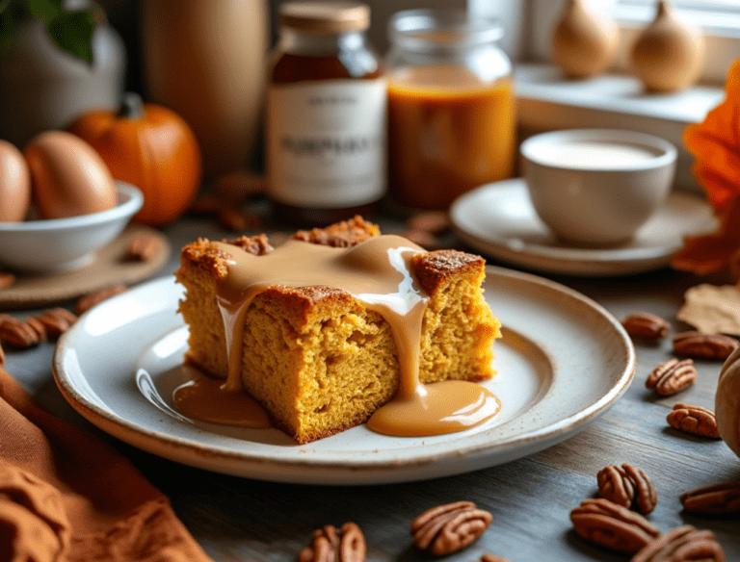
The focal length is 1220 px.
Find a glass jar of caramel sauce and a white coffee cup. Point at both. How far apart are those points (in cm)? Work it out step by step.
Glass jar of caramel sauce: pixel (447, 108), depth ≈ 72.1 cm
White coffee cup: pixel (597, 181), depth ≈ 64.6 cm
Difference in the image plane ≈ 8.9 cm
Depth difference = 72.1 - 64.6 = 7.5 cm
Straight-line distance = sqrt(difference in the image plane^2 + depth difference^2) = sqrt(8.9^2 + 7.5^2) = 11.6 cm
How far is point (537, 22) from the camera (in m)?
0.844
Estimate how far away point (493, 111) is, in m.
0.729
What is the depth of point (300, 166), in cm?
72.7
